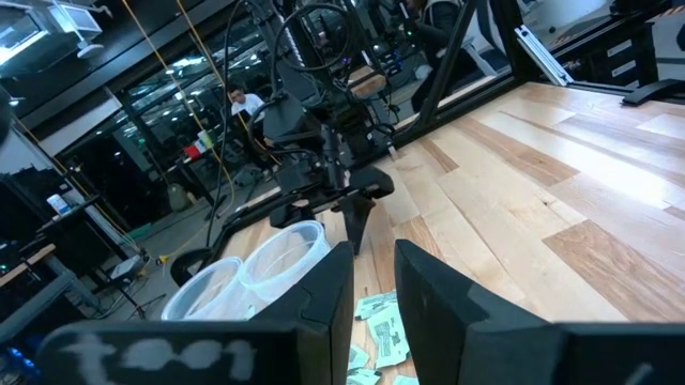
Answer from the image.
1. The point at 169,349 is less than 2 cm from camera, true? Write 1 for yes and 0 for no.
0
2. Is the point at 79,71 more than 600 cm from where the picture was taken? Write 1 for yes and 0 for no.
0
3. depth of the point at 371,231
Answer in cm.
49.9 cm
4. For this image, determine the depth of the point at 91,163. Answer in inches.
156.7 in
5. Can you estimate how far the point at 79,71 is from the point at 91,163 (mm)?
1015 mm
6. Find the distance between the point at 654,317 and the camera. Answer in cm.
22.5 cm
